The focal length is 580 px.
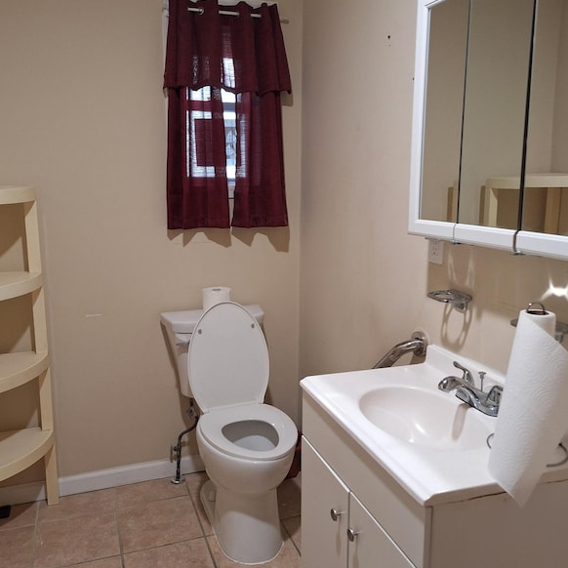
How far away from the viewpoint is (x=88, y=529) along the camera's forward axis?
2377 mm

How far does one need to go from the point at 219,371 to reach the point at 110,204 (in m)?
0.86

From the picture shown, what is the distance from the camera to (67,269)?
2501 millimetres

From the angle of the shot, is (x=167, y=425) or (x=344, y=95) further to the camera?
(x=167, y=425)

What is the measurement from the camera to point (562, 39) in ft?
3.99

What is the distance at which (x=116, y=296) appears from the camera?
2.59 meters

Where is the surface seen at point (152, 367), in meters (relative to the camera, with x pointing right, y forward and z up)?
(-0.61, 2.70, -0.39)

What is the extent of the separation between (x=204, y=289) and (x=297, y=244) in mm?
517

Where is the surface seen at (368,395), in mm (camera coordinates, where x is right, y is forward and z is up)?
(225, 1549, -298)

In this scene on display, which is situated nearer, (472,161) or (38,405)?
(472,161)

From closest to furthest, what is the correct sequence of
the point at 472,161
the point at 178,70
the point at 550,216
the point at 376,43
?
the point at 550,216 < the point at 472,161 < the point at 376,43 < the point at 178,70

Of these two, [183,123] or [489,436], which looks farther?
[183,123]

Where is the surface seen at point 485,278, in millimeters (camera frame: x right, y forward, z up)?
(534, 1550, 14)

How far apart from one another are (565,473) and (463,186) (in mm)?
728

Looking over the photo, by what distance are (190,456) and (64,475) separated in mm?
580

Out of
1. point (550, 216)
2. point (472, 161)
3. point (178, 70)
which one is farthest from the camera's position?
point (178, 70)

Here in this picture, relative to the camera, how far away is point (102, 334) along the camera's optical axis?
8.54ft

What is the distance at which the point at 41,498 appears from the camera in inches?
102

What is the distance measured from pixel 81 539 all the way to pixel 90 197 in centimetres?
141

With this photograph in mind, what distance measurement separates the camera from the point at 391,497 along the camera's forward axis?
1.18 meters

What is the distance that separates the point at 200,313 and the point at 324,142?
923mm

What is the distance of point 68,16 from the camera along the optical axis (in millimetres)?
2348

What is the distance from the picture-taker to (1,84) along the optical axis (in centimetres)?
230
